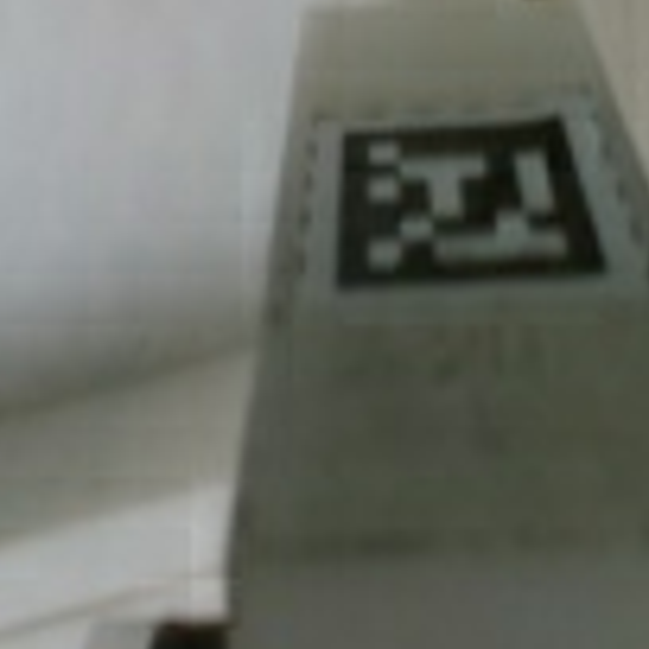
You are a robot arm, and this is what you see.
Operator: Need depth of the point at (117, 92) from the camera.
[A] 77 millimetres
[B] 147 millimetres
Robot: [B] 147 millimetres
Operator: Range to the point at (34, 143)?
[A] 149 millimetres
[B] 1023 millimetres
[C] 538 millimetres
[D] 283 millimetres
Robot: [A] 149 millimetres
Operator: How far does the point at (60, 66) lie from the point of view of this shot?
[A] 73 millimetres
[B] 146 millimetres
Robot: [B] 146 millimetres
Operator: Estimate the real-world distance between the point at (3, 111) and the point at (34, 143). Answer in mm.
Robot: 5 millimetres
